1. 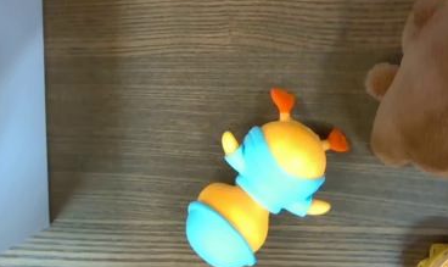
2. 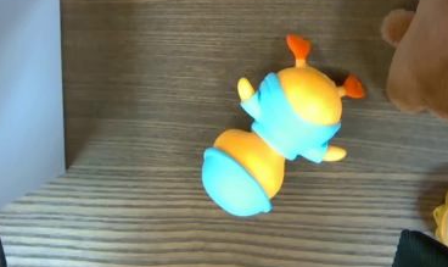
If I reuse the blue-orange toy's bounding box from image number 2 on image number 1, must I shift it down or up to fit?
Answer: down
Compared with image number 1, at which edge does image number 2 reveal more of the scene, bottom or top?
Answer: bottom
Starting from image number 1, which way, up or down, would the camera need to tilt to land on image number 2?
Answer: down
